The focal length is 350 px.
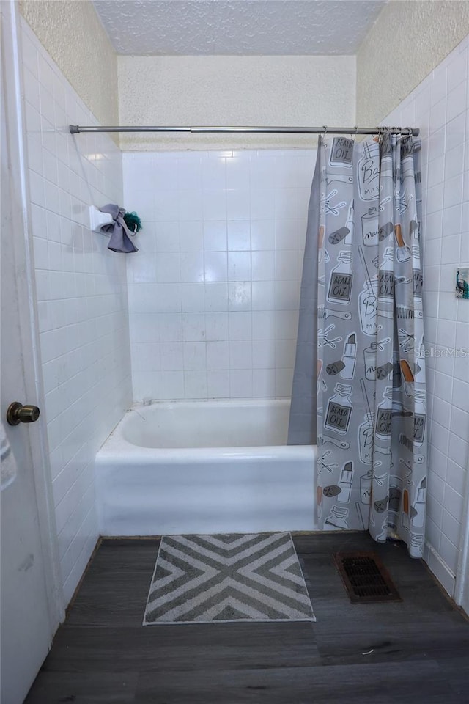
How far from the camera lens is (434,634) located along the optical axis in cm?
125

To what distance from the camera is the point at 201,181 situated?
2266 mm

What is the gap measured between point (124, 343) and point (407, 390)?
1.66m

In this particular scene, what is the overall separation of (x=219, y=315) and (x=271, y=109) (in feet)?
4.41

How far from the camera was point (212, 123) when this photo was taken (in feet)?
7.35

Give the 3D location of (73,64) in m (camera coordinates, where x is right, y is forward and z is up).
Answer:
(-0.68, 1.49, 1.22)

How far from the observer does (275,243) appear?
7.61 feet

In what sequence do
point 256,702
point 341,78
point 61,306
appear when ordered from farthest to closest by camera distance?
1. point 341,78
2. point 61,306
3. point 256,702

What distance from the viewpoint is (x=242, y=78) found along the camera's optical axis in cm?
220

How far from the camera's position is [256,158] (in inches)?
89.0

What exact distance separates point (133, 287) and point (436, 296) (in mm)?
1768

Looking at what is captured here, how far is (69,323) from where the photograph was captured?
55.5 inches

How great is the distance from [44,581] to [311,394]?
1.27 metres

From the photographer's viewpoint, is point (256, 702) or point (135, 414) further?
point (135, 414)

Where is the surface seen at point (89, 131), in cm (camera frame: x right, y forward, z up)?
(-61, 149, 93)

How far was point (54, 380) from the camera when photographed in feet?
4.16

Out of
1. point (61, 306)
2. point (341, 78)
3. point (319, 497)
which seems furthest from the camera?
point (341, 78)

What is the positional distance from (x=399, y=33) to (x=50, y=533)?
2613 millimetres

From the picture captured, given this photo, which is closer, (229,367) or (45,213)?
(45,213)

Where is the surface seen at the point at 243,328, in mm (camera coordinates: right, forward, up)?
(62, 2396, 162)

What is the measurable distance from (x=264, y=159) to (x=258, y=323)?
3.43ft

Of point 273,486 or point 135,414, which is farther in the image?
point 135,414

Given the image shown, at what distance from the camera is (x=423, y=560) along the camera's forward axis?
62.2 inches
